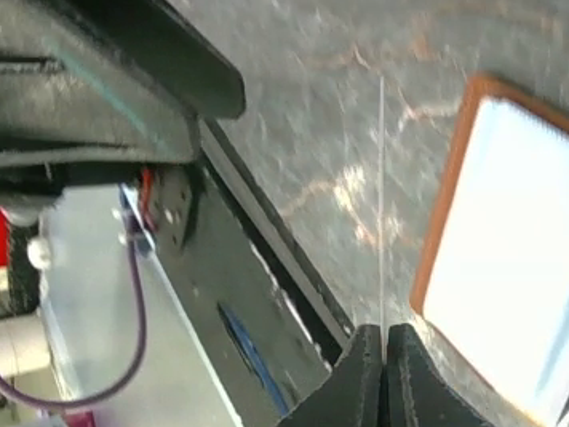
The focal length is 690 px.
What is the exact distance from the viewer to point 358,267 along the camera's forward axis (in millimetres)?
328

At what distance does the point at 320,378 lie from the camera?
369 millimetres

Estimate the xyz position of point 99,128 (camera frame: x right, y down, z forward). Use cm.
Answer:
(-4.5, -2.1, 18.2)

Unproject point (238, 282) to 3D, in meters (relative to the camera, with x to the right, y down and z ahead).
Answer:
(-0.027, 0.044, 0.442)

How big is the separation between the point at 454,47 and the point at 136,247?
0.406 m

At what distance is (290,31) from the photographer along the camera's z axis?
36.4cm

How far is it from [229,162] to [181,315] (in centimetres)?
15.0

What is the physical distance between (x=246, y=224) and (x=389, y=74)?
0.165 m

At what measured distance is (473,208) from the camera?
25.0cm

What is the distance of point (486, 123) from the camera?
241 mm

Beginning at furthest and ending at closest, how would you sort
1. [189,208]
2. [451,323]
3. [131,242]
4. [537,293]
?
[131,242]
[189,208]
[451,323]
[537,293]

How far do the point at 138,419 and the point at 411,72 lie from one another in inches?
19.78

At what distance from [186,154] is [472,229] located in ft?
0.395

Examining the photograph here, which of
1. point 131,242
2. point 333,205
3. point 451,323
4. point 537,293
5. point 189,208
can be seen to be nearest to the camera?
point 537,293

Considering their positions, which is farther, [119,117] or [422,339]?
[422,339]

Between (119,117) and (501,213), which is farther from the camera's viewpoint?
(501,213)

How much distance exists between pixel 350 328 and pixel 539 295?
0.439 ft

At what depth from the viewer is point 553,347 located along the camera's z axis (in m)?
0.215

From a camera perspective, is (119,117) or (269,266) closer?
(119,117)

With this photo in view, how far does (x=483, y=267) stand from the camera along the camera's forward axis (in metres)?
0.249

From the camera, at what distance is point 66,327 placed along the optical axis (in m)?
0.899

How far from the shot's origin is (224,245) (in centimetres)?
45.5

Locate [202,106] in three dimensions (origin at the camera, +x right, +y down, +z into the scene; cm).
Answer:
(-2.2, -3.0, 20.2)
